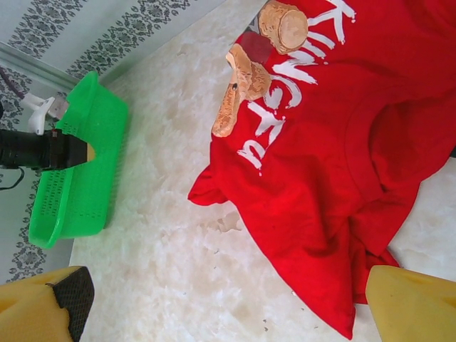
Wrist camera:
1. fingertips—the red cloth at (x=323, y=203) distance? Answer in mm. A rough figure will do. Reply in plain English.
The straight-line distance between the gripper tips and the red cloth is 187 mm.
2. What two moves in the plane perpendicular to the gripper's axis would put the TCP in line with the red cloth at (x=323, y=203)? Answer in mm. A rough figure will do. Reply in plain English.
To center the red cloth at (x=323, y=203) on the tool axis, the gripper moves 88 mm right and 64 mm down.
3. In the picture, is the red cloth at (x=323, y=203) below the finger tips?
No.
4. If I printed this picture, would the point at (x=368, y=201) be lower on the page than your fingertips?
No.
